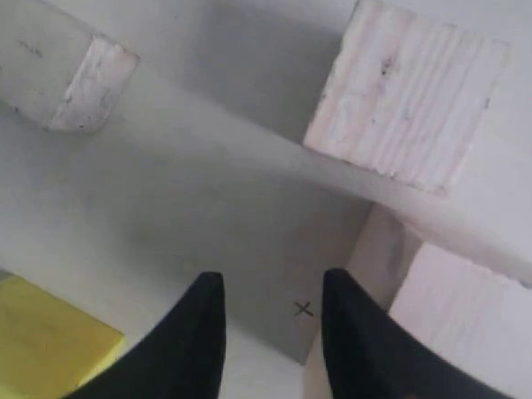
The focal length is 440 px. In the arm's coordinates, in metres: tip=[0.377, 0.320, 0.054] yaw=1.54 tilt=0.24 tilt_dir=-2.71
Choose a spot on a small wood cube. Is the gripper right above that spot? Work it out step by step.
Small wood cube: at (412, 78)
Where the gripper would land: (288, 232)
Gap right in the image ~ 0.039 m
Gap up in the image ~ 0.063 m
Image right, in the arm's axes = (cos(yaw), sin(yaw)) = (cos(1.54), sin(1.54)) = (0.031, 1.000)
Image up, in the arm's axes = (-sin(yaw), cos(yaw)) = (-1.000, 0.031)
Move = gap right * image right + gap up * image up = 0.039 * (0.031, 1.000) + 0.063 * (-1.000, 0.031) = (-0.062, 0.041) m
Target = tip + move = (0.377, 0.320) + (-0.062, 0.041) = (0.315, 0.361) m
Length of the move = sqrt((-0.062)**2 + 0.041**2) = 0.074 m
Lined up (within 0.02 m)? 0.074 >= 0.02, so no
